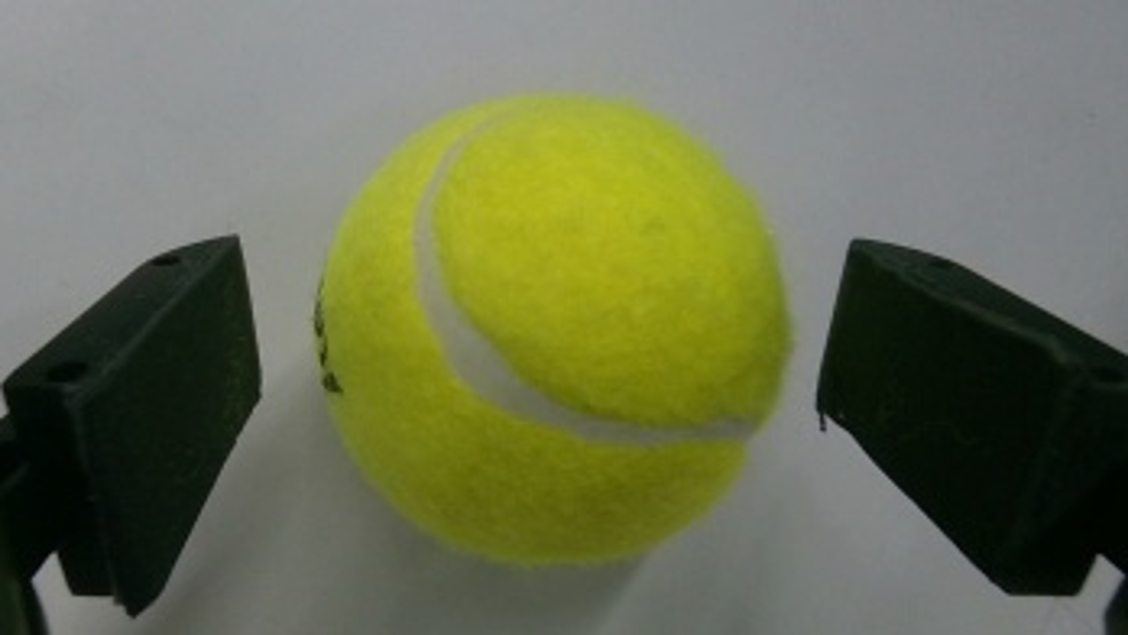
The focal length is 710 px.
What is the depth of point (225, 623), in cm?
11.0
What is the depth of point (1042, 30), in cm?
21.1
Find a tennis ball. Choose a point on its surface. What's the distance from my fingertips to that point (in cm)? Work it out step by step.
Where the fingertips would meet: pixel (526, 306), depth ≈ 10.8 cm
Tennis ball: pixel (549, 309), depth ≈ 7.3 cm
Ahead = object depth - fingertip depth = 7.3 - 10.8 = -3.5 cm
Right of the fingertips ≈ 0.1 cm
Down from the fingertips ≈ 0.2 cm
Total distance = √(ahead² + right² + down²) = √((-3.5)² + 0.1² + 0.2²) = 3.5 cm
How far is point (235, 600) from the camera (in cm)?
11.1
